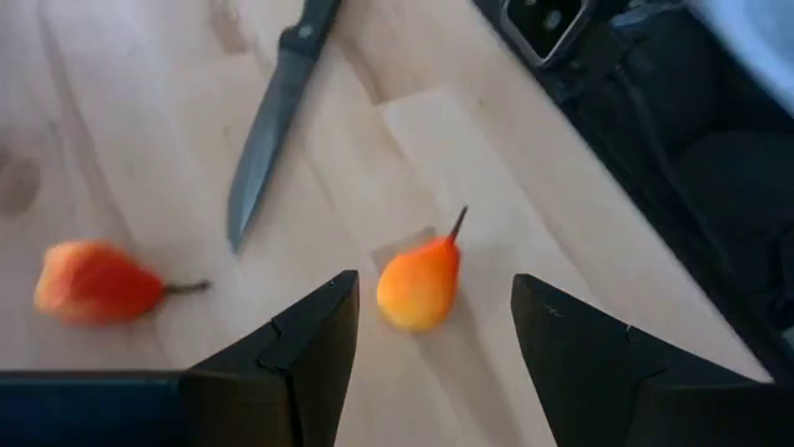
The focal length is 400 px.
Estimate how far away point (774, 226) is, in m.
0.389
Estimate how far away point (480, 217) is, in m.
0.190
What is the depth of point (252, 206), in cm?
17.2
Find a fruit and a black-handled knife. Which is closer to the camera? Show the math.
Fruit: at (417, 286), depth ~ 14.9 cm
Black-handled knife: at (302, 41), depth ~ 20.5 cm
Comparison: 14.9 < 20.5
Answer: fruit
